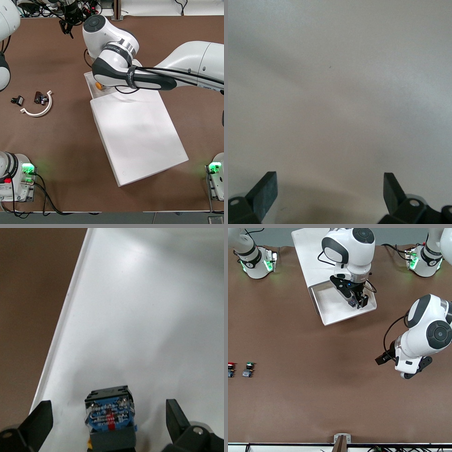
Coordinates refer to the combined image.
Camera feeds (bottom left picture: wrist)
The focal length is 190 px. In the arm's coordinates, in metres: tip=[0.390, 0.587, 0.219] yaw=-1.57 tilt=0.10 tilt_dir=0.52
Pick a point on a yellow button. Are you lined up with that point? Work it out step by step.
Yellow button: pixel (109, 422)
Where the gripper would land: (109, 403)
Gap right in the image ≈ 0.002 m
Gap up in the image ≈ -0.008 m
Image right, in the arm's axes = (cos(yaw), sin(yaw)) = (cos(-1.57), sin(-1.57)) = (0.001, -1.000)
Image up, in the arm's axes = (-sin(yaw), cos(yaw)) = (1.000, 0.001)
Move = gap right * image right + gap up * image up = 0.002 * (0.001, -1.000) + (-0.008) * (1.000, 0.001) = (-0.008, -0.002) m
New position = tip + move = (0.390, 0.587) + (-0.008, -0.002) = (0.382, 0.585) m
Length of the move = sqrt((-0.008)^2 + (-0.002)^2) = 0.008 m
Lined up (within 0.02 m)? 0.008 < 0.02, so yes
